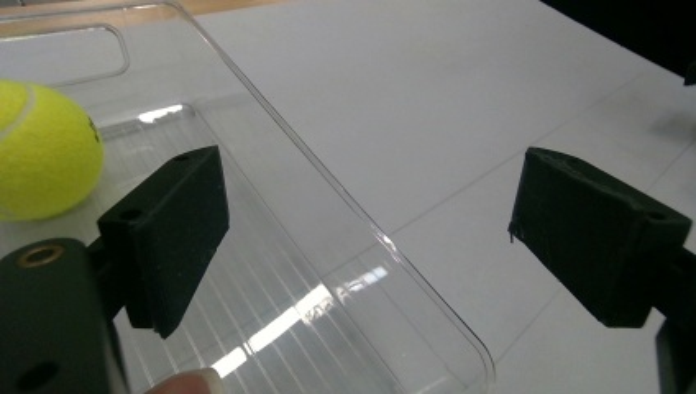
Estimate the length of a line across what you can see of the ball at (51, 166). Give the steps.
Actual size ≈ 6.0 cm
Edge pixels: (51, 89), (51, 215)
Size in pixels = 215 - 89 = 126 px
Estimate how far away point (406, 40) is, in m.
0.407
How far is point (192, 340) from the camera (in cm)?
16.5
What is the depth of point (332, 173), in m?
0.252
